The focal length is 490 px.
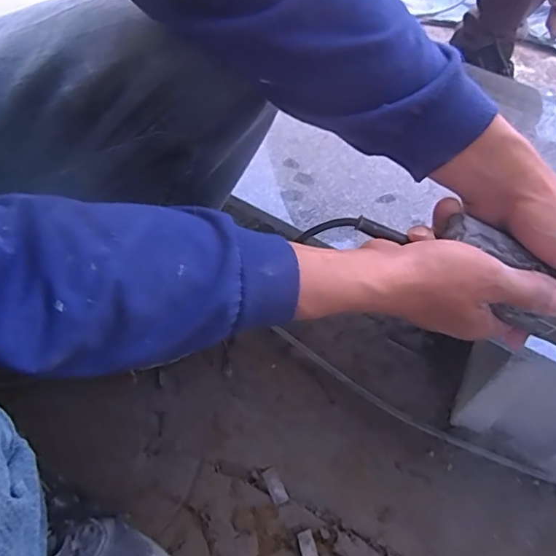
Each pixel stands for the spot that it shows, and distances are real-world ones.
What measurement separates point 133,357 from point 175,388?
357mm

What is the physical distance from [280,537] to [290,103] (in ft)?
1.45

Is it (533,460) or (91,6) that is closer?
(91,6)

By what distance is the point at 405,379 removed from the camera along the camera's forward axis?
26.58 inches

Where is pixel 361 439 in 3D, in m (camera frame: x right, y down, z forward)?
(0.101, 0.198, 0.609)

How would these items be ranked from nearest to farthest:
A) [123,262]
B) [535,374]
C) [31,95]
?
[123,262] < [31,95] < [535,374]

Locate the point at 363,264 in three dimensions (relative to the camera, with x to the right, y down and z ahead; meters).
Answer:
(0.057, -0.009, 0.338)

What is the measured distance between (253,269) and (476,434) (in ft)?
1.44

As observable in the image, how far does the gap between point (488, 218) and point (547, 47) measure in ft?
4.24

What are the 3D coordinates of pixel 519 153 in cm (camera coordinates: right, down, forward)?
(16.6, -8.6, 35.0)

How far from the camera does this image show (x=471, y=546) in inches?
21.24

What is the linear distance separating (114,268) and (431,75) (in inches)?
9.46

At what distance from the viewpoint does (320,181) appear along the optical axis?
0.59 meters

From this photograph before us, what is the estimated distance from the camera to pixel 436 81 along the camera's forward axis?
1.090 ft

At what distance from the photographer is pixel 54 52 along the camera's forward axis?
0.36 m

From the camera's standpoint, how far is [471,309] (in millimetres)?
344

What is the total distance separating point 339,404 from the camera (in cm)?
63.8

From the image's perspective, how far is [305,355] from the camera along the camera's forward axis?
68.0 cm

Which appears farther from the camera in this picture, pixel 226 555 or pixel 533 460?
pixel 533 460

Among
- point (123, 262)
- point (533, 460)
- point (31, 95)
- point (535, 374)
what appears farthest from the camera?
point (533, 460)

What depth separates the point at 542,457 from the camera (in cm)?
57.2

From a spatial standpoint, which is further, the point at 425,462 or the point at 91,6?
the point at 425,462
